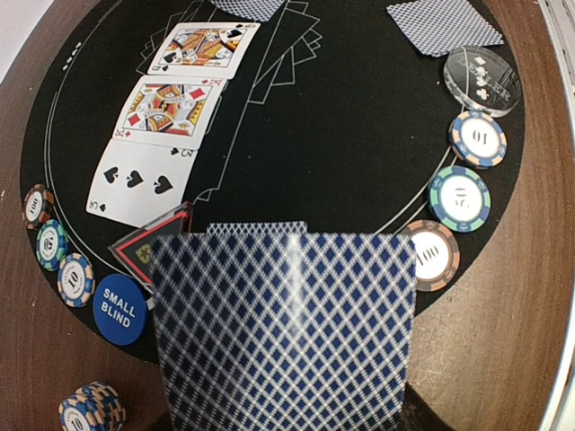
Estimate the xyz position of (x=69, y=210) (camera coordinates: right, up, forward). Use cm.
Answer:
(-18.3, 1.1, 19.9)

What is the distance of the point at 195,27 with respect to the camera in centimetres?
21.7

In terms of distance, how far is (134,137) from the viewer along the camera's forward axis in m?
0.200

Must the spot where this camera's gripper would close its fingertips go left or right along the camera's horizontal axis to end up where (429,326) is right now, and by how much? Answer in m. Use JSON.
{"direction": "right", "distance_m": 0.076}

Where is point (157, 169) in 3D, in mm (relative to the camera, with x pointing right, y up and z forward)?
(-95, 38, 192)

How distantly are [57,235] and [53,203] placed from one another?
0.121 ft

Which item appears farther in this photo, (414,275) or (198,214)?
(198,214)

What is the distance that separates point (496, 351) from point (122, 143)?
0.296 meters

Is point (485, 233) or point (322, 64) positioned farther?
point (322, 64)

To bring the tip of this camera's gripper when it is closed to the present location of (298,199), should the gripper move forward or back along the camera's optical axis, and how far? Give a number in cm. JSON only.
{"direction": "forward", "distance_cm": 8.3}

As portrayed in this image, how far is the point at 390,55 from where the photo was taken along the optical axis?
0.616 feet

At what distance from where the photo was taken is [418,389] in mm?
149

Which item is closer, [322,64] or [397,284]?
[397,284]

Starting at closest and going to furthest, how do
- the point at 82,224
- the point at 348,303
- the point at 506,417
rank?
the point at 348,303
the point at 506,417
the point at 82,224

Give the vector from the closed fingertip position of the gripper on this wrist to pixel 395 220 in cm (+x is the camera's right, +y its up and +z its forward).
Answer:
(5.6, 5.5, 7.3)

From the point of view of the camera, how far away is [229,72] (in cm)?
20.0

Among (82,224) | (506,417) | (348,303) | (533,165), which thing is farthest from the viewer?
(82,224)

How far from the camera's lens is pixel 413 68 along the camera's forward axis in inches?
7.23

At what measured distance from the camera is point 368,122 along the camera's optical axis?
18.0 centimetres

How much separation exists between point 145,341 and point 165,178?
0.109 m

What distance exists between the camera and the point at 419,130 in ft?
0.573

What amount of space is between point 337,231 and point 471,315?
0.096 metres

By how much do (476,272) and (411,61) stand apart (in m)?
0.150

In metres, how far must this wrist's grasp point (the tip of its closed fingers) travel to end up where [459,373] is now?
0.115

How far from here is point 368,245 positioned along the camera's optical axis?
63mm

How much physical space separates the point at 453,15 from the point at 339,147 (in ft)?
0.545

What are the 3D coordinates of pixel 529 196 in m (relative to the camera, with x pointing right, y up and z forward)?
(0.156, 0.019, 0.159)
